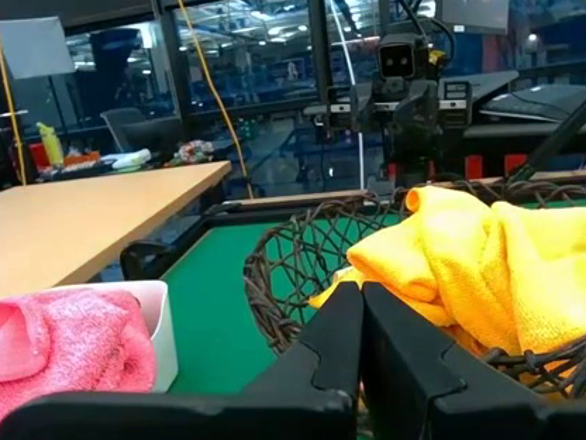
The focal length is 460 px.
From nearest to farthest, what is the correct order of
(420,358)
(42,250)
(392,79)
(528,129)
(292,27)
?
(420,358) < (392,79) < (42,250) < (528,129) < (292,27)

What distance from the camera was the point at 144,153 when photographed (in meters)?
2.279

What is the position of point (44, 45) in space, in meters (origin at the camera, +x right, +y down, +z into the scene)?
(-1.754, -1.228, 3.246)

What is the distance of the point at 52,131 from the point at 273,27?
1.633 metres

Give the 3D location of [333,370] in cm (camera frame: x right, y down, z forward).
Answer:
(0.6, 2.1, 6.4)

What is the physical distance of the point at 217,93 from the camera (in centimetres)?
341.1

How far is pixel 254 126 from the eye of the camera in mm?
3454

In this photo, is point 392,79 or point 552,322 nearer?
point 552,322

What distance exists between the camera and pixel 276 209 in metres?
0.850

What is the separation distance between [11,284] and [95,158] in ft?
6.241

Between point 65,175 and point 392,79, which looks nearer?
point 392,79

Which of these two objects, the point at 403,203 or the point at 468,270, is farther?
the point at 403,203

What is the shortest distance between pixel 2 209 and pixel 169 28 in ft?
8.258

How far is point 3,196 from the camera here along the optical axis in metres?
1.371

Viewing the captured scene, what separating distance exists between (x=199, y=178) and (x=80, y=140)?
9.452 feet

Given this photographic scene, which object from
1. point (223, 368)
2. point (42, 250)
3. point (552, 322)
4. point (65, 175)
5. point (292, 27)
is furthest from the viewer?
point (292, 27)

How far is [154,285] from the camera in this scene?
41.2 centimetres

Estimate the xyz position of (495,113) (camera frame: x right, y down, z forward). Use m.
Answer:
(0.458, -0.241, 1.020)

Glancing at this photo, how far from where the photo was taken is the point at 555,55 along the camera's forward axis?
3.242m

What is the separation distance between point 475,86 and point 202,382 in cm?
105.7

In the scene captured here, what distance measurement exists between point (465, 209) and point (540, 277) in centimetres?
9.6

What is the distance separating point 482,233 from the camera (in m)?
0.302

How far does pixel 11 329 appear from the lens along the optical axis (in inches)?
12.07
